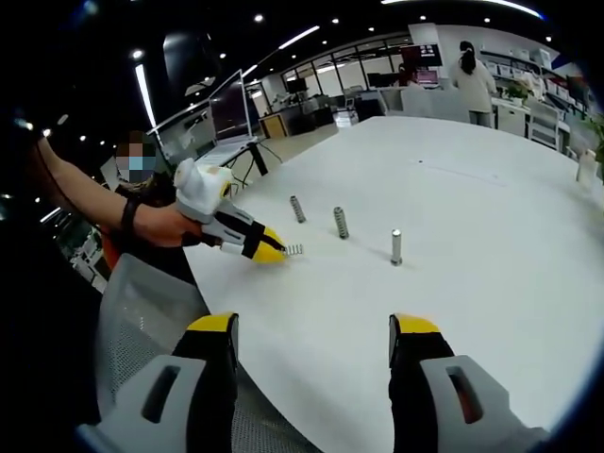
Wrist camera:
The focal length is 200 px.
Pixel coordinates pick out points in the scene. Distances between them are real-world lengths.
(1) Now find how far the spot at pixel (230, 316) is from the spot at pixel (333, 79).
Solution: approx. 248.0 inches
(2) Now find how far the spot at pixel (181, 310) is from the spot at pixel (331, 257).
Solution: approx. 11.1 inches
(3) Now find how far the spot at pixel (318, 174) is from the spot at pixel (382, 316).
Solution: approx. 17.8 inches
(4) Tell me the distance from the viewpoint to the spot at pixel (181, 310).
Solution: approx. 11.0 inches
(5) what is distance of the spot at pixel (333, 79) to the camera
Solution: approx. 178.9 inches
